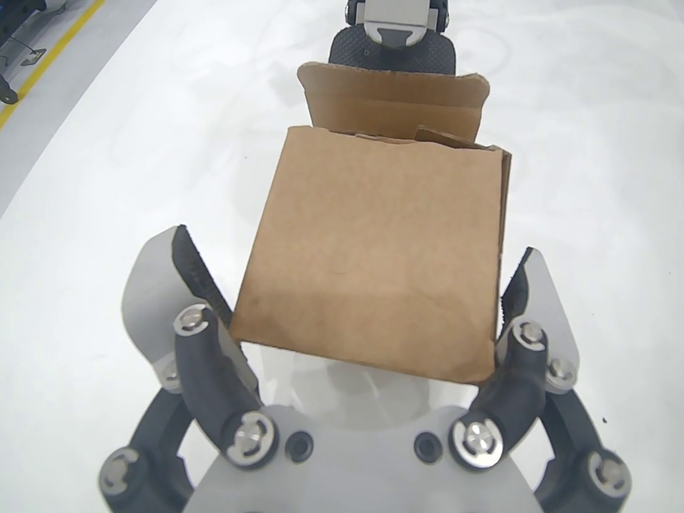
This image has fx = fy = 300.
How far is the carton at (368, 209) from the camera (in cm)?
10.5
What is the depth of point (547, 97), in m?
0.244
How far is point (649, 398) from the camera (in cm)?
14.7
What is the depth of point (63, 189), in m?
0.215
